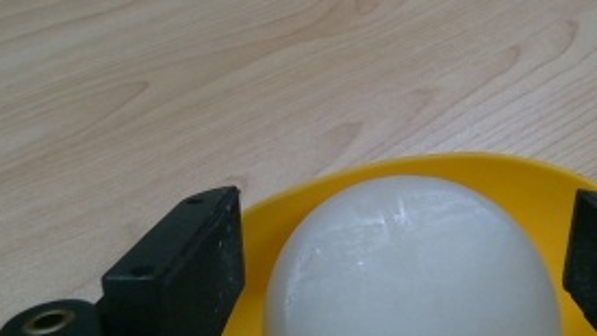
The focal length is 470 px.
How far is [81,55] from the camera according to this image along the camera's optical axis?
222 mm

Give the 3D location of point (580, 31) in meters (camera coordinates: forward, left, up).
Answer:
(0.206, -0.131, 0.064)

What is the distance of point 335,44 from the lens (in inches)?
8.42

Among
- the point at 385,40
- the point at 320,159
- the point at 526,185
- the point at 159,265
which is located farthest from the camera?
the point at 385,40

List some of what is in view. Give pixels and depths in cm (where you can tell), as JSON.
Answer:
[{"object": "small yellow bowl", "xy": [550, 185], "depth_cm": 9.8}, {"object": "white ball", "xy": [409, 311]}]

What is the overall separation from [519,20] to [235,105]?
0.136 metres

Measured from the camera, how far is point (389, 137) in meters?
0.187

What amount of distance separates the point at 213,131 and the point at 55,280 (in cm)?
7.7

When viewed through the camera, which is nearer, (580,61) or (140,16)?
(580,61)

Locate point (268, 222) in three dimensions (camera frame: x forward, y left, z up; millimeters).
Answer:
(102, 6, -12)

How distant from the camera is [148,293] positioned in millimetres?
67

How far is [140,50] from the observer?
0.724 ft

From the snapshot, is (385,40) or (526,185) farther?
(385,40)

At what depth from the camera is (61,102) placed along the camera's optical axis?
0.210 meters

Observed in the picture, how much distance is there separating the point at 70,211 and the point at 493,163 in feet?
0.494

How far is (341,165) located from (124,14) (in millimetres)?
129

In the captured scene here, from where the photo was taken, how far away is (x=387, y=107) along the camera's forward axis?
0.194 meters

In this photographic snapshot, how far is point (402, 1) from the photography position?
223 mm
